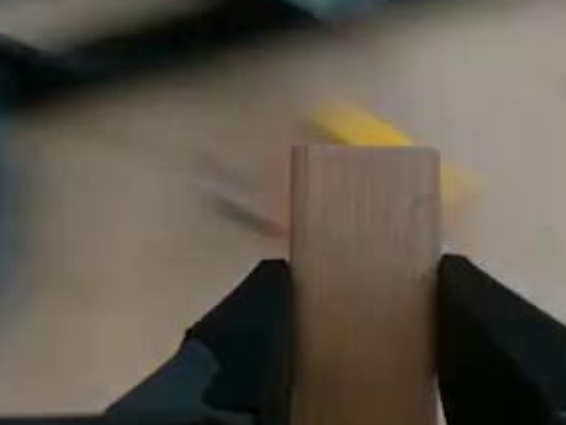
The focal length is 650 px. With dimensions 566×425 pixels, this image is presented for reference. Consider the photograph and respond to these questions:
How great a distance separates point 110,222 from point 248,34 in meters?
0.164

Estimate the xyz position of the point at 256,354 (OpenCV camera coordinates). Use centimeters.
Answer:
(-0.3, 1.5, 7.0)

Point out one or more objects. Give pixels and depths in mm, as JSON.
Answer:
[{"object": "tan block", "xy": [361, 334], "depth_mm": 96}]

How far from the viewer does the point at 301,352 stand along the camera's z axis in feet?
0.316

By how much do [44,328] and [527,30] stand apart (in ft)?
1.067

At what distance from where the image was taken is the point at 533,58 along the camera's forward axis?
37.2 cm

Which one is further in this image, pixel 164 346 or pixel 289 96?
pixel 289 96

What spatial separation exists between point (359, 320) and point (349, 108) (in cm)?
29.3

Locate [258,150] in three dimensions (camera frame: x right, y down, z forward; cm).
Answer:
(-1.4, -3.6, 37.1)

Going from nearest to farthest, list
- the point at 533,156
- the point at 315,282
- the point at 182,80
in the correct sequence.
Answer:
the point at 315,282 < the point at 533,156 < the point at 182,80

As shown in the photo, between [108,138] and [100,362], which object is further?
[108,138]

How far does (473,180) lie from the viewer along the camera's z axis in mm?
321

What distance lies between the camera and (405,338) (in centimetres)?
9.6

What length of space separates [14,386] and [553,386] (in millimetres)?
285

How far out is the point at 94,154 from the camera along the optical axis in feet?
1.311

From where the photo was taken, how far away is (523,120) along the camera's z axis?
340 mm

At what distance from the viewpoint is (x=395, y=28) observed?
0.422 m

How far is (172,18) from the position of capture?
45.8 centimetres
